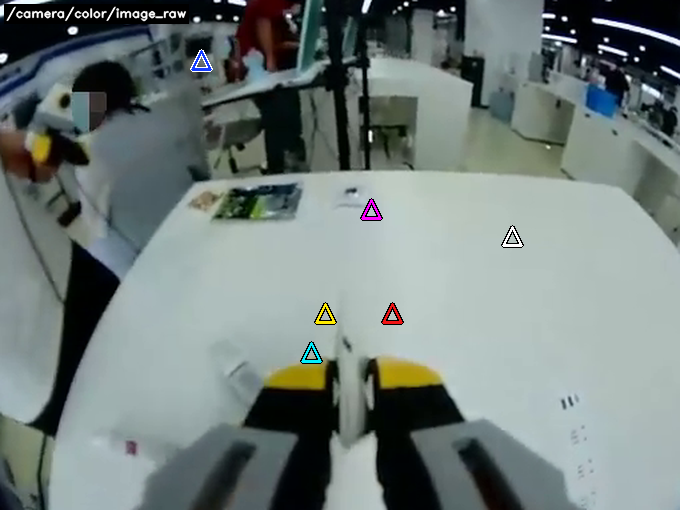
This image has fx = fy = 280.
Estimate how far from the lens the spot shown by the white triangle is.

37.6 cm.

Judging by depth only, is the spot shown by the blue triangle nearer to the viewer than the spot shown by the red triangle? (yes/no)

no

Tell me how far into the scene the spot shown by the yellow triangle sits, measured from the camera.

About 30.8 cm.

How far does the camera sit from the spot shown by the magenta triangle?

Around 44.9 cm.

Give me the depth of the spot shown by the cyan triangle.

27.3 cm, roughly.

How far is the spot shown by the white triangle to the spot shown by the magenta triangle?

About 23.5 cm, straight-line.

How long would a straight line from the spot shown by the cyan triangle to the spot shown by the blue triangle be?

~564.5 cm

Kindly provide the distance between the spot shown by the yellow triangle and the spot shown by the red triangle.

Roughly 7.5 cm in a straight line.

